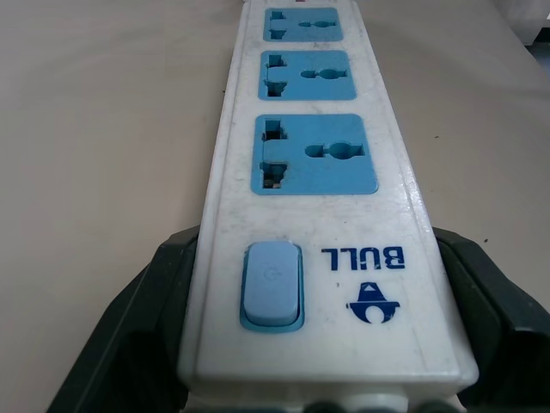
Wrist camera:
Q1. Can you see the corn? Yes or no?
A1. no

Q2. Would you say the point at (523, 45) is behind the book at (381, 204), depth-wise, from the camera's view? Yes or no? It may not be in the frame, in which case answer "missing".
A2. missing

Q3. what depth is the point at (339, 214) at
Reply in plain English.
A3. The depth of the point at (339, 214) is 3.2 inches.

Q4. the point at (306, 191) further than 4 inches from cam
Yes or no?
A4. no

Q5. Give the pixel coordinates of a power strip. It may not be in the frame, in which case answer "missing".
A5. (317, 216)

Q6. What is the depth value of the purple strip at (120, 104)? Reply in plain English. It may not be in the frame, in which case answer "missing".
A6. missing

